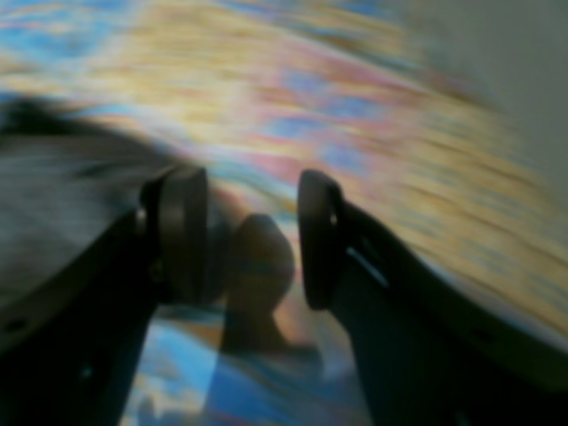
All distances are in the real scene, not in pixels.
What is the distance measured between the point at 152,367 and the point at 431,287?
0.121 m

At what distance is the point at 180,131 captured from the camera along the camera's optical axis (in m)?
0.173

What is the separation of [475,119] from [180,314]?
179 millimetres

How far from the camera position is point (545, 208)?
167mm

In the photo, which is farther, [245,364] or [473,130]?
[473,130]

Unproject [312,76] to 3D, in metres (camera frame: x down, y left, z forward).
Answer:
(-0.078, -0.015, 0.188)

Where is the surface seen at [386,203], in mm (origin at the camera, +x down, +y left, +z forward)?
(-5, -49, 165)

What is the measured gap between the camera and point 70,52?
18.9 cm

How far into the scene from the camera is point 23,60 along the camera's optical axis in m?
0.186

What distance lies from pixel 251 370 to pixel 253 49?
0.569 ft

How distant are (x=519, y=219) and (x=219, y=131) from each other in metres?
0.153

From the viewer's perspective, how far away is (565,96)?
0.618 ft

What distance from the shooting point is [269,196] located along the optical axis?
6.43 inches

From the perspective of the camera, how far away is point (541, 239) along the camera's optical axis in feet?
0.530

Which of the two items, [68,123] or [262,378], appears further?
[68,123]

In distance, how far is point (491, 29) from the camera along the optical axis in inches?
7.99

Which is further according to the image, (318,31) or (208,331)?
(318,31)

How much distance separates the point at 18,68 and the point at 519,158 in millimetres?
290

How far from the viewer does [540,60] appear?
196 mm

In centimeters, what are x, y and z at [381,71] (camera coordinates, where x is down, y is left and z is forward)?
(-8.0, -5.4, 19.0)

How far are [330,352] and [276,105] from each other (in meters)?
0.128
